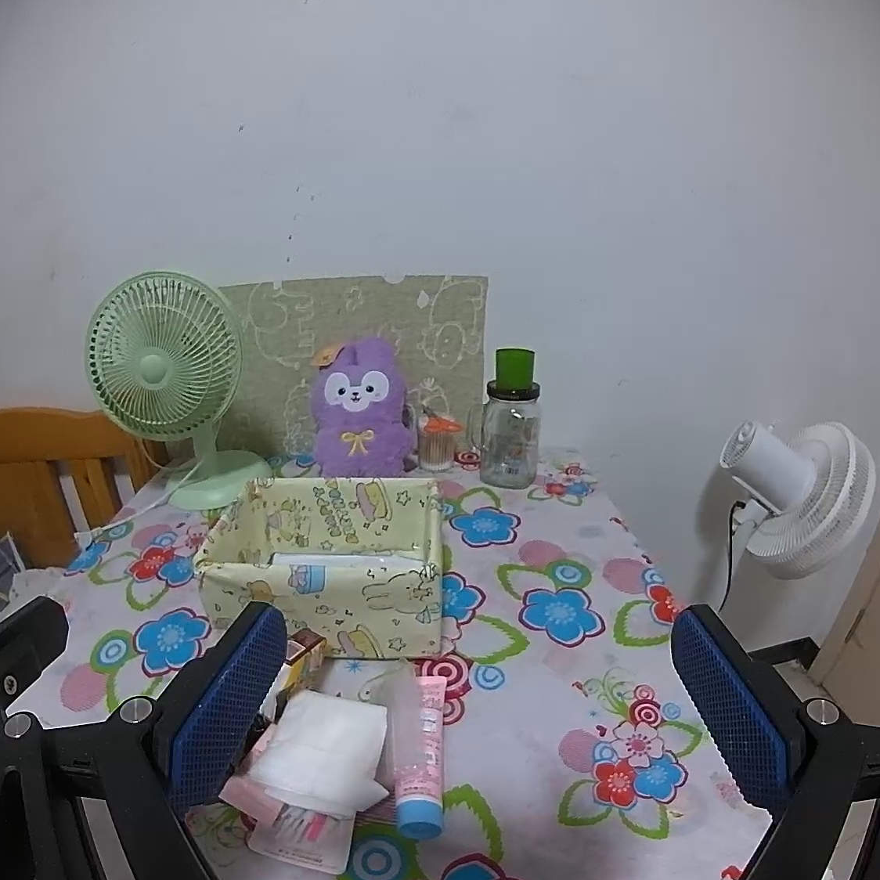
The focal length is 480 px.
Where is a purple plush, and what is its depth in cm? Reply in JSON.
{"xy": [362, 390], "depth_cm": 65.3}
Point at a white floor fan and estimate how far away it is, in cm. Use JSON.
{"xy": [809, 485], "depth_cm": 66.5}
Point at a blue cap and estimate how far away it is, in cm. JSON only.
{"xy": [418, 817], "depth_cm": 22.9}
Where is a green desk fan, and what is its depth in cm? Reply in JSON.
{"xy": [161, 340], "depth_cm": 45.8}
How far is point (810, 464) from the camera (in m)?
0.68
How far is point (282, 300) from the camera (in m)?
0.67
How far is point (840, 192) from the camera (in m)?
0.65
